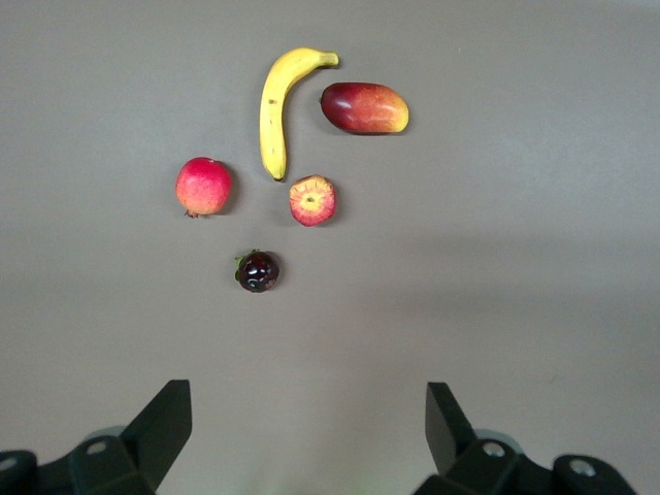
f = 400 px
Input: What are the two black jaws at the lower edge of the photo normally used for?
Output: Gripping and picking up objects
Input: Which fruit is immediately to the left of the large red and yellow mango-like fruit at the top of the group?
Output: Banana
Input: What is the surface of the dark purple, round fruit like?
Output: Shiny and glossy
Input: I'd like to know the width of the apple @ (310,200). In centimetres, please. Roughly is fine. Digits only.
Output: 6
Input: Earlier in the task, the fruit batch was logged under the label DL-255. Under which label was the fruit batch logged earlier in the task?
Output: DL-255
